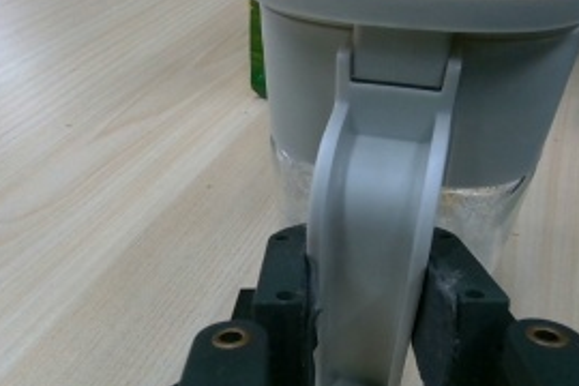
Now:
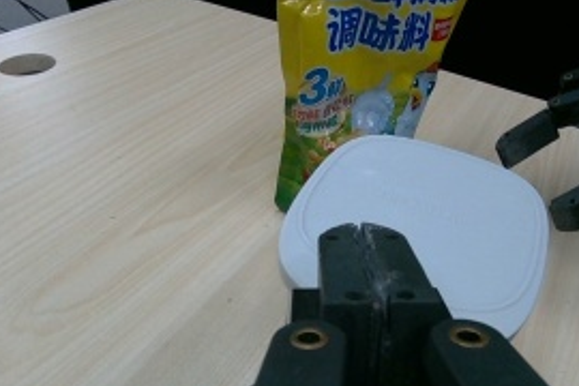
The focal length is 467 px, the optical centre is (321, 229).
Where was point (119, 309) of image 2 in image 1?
[81, 210]
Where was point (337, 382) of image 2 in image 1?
on the gripper
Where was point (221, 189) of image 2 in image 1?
[191, 86]
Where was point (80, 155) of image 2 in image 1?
[29, 73]
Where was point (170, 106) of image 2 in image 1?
[127, 19]
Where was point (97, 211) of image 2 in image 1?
[51, 121]
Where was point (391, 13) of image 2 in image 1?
out of view
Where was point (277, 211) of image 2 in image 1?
[256, 97]
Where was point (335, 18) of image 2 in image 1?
out of view
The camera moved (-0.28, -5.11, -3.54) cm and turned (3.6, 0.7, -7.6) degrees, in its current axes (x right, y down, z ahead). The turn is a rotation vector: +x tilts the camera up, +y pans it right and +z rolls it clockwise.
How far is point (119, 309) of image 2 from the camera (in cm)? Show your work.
Same point in image 1: (81, 210)
Lens distortion: small
Without the rotation = (81, 210) rotated by (-3.6, -0.7, 7.6) degrees = (77, 207)
Disparity in y = 207 - 309 = -102 px
Pixels from centre = 207 - 229 = -22 px
Depth = (focal length * move down - pixels from centre * move ahead) / disparity = (467 * (-5.11) - (-22) * (-3.54)) / (-102) = (-2386.37 - 77.88) / (-102) = -2464.25 / (-102) = 24.2 cm
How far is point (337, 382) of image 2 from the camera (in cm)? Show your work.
Same point in image 1: it moves with the camera, so can't triangulate
Depth by eye: about 6.2 cm
